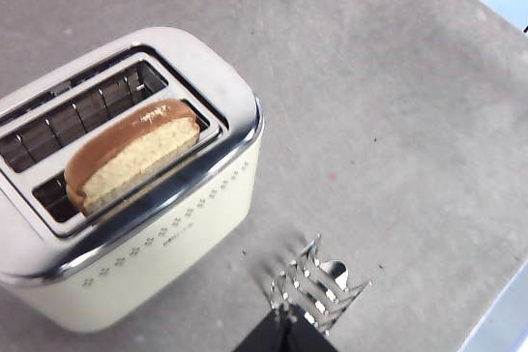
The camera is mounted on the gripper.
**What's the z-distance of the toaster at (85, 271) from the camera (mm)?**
The camera is 318 mm from the toaster at (85, 271).

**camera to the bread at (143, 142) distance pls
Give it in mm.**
That's 303 mm.

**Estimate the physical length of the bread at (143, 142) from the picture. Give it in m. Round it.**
I'd guess 0.11 m.

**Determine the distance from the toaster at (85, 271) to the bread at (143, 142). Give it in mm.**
I get 103 mm.

